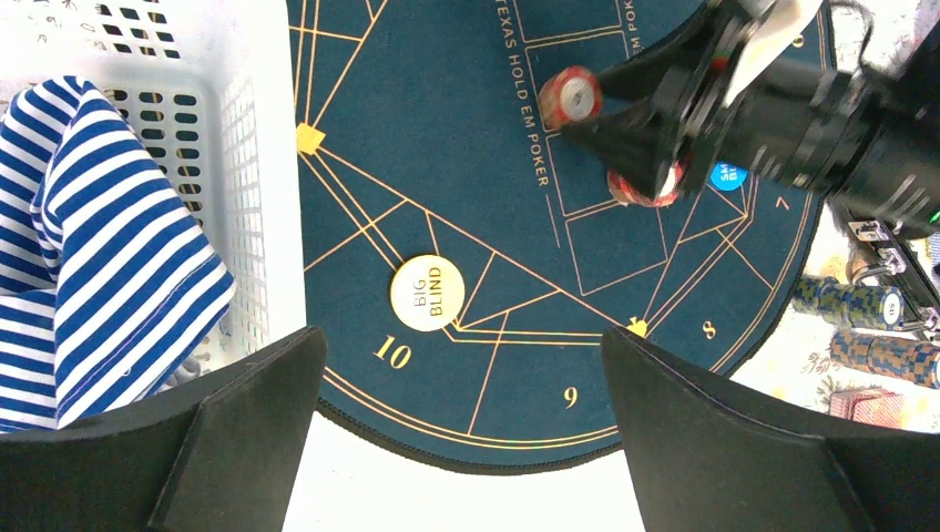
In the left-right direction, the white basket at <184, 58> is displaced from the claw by 5.7 inches left.
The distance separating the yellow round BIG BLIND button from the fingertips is 6.6 inches.
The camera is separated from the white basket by 9.5 inches.
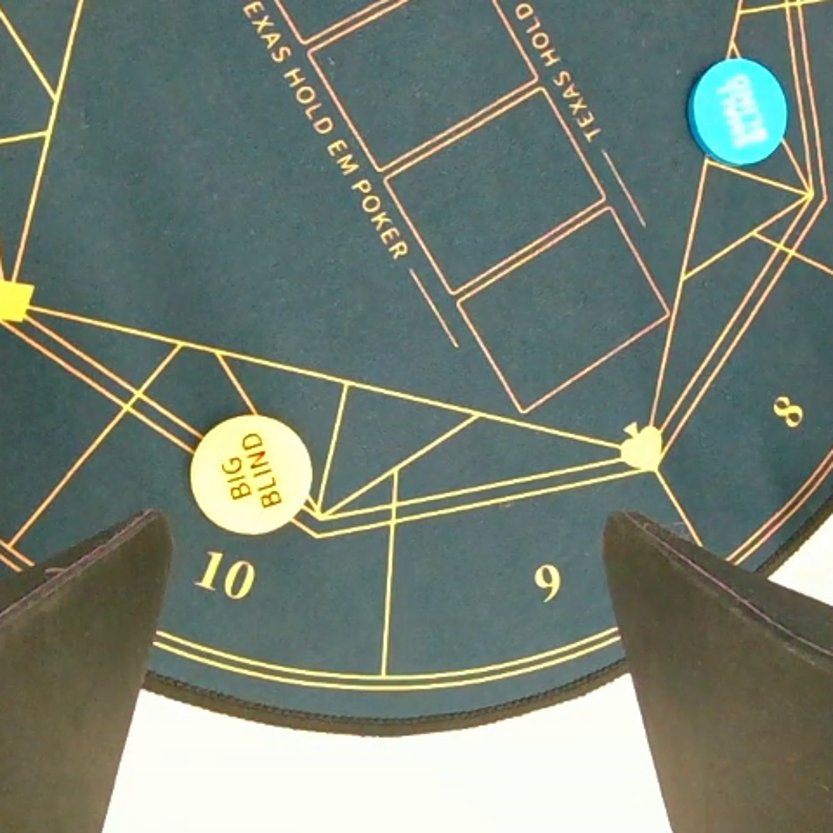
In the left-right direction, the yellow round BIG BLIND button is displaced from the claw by 2.4 inches left.
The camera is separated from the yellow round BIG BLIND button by 12.5 inches.
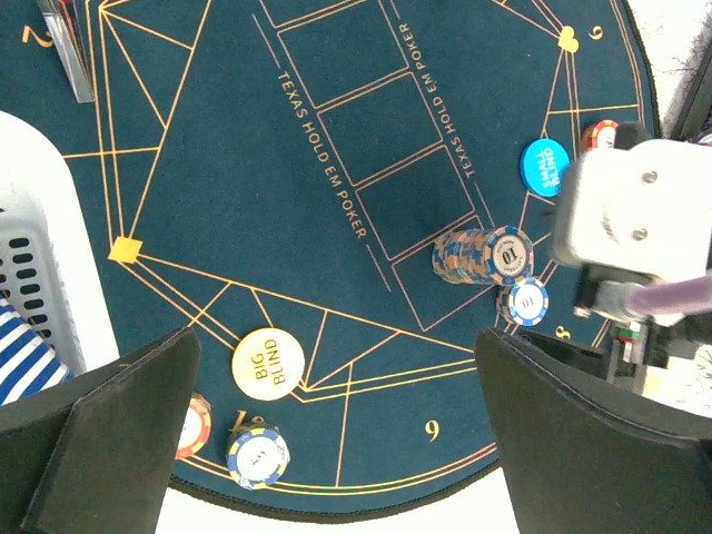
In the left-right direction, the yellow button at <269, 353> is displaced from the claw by 2.0 inches left.
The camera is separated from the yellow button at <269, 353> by 13.2 inches.
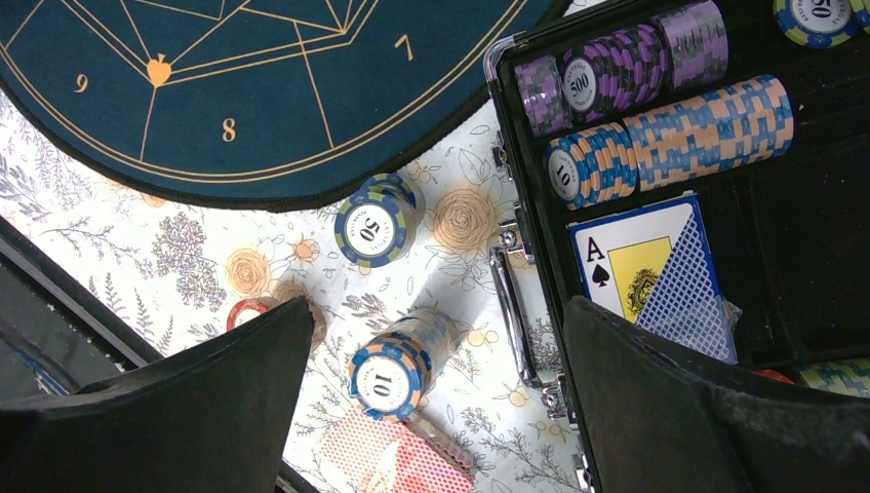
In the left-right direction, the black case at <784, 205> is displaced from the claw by 7.0 inches right.
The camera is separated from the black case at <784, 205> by 8.9 inches.
